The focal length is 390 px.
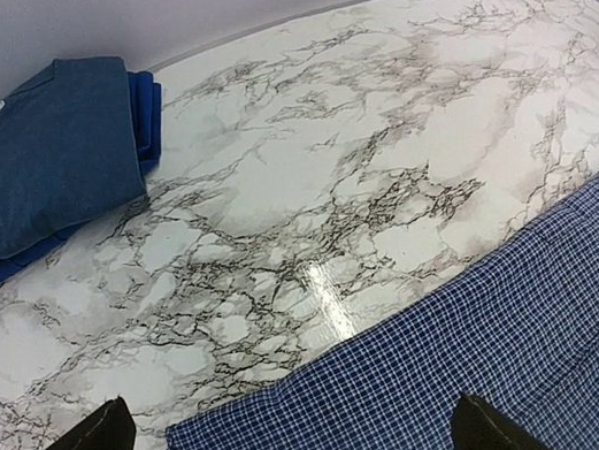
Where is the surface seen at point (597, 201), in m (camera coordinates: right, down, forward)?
(0.274, -0.021, 0.284)

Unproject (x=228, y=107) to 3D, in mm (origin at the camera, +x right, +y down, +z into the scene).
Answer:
(-75, -125, 396)

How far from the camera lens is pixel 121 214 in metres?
0.34

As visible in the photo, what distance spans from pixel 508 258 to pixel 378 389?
13.9 centimetres

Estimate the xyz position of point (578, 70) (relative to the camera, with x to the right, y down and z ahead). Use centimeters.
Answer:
(38.5, -21.0, 41.0)

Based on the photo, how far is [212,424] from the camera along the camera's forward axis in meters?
0.23

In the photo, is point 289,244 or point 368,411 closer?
point 368,411

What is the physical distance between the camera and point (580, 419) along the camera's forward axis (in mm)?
214

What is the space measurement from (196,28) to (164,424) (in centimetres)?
44.9

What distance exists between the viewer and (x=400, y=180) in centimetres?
33.9

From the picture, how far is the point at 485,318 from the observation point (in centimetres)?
25.8

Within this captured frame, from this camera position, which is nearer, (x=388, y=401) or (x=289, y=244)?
(x=388, y=401)

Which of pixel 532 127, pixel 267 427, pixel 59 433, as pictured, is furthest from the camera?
pixel 532 127

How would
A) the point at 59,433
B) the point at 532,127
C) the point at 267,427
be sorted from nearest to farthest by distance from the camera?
1. the point at 267,427
2. the point at 59,433
3. the point at 532,127

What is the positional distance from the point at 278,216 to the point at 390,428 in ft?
0.62

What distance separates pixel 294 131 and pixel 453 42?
0.841 feet

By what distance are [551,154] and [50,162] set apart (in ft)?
1.62

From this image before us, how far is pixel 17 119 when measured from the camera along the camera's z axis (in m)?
0.33

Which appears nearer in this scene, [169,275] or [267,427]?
[267,427]

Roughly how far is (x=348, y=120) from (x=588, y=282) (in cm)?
27.0

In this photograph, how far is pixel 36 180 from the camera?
11.32 inches

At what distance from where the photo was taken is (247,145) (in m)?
0.37

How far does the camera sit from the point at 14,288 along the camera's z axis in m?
0.31
